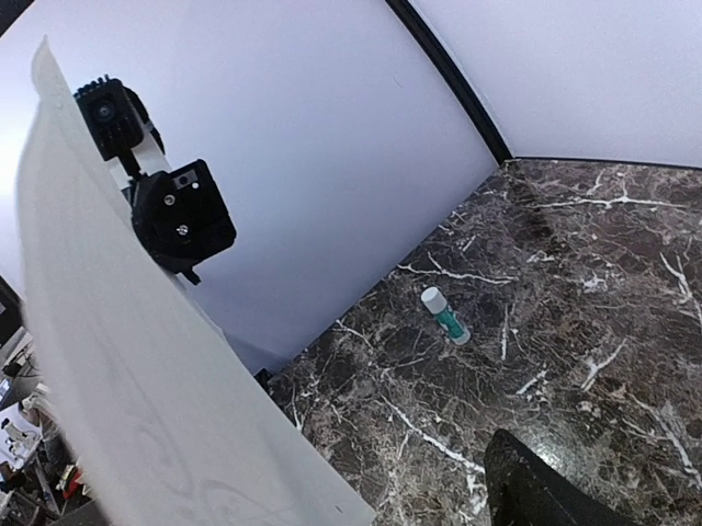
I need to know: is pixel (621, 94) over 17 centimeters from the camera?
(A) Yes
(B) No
A
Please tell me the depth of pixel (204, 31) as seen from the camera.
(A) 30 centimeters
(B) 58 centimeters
B
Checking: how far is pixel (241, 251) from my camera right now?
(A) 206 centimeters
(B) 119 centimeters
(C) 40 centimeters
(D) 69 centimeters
D
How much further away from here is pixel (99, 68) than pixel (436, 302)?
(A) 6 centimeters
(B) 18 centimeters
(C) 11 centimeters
C
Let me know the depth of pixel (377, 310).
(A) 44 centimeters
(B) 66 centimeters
B
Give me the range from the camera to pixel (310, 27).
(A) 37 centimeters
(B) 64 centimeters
B
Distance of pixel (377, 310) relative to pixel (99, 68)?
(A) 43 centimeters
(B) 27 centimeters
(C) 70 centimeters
C
